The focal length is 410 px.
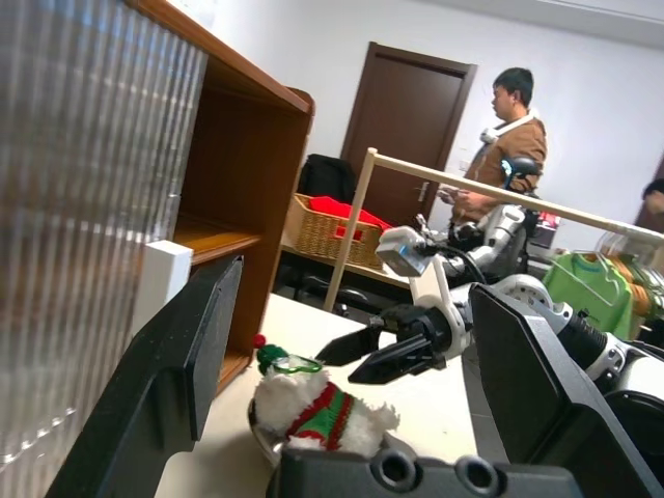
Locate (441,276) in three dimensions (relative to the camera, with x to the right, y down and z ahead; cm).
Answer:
(10.7, 2.5, 39.7)

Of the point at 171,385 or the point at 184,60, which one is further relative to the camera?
the point at 184,60

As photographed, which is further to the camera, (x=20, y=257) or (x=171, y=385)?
(x=20, y=257)

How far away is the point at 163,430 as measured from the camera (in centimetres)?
7.4

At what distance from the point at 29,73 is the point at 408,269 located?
330mm

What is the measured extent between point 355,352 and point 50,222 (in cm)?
30.0

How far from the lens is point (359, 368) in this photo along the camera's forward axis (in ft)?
1.082

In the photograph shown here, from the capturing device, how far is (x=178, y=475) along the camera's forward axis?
0.334 metres

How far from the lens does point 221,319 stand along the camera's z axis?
3.58 inches

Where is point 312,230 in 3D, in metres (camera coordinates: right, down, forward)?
(-0.055, -0.059, 1.239)

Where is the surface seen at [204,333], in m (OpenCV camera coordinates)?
(-0.024, 0.016, 0.076)

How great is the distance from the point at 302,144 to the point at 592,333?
343mm

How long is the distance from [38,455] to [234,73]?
0.876ft

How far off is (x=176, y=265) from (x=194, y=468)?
0.208 meters

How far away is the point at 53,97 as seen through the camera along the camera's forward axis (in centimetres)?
15.9

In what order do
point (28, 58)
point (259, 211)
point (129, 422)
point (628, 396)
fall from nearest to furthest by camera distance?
point (129, 422), point (28, 58), point (628, 396), point (259, 211)

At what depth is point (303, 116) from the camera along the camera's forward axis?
1.418 ft

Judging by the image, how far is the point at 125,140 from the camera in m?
0.201

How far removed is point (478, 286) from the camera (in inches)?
4.53

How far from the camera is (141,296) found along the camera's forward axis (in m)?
0.245

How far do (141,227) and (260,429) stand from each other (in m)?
0.215

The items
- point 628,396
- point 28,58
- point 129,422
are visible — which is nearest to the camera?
point 129,422

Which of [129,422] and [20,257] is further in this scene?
[20,257]
